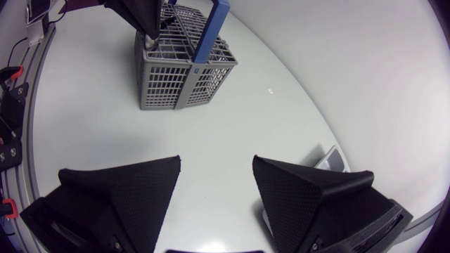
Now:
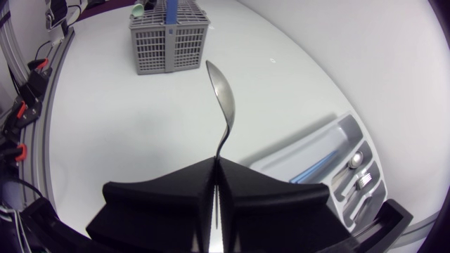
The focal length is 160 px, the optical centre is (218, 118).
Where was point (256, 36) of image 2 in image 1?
[254, 61]
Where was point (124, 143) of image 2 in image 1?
hidden
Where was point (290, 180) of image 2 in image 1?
hidden
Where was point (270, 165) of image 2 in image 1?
hidden
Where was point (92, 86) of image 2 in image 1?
[83, 118]
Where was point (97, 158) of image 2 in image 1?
hidden
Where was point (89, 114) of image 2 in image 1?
[88, 161]
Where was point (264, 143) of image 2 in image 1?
hidden
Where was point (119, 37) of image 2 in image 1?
[110, 47]
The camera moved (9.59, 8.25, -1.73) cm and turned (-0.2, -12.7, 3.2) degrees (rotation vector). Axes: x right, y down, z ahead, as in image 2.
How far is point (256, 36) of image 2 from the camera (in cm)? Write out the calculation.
Same point in image 1: (254, 61)
Lens distortion: too large to triangulate
Depth by eye ≈ 52.2 cm
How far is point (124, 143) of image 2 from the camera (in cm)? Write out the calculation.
Same point in image 1: hidden, so can't triangulate
Depth by eye ≈ 22.5 cm
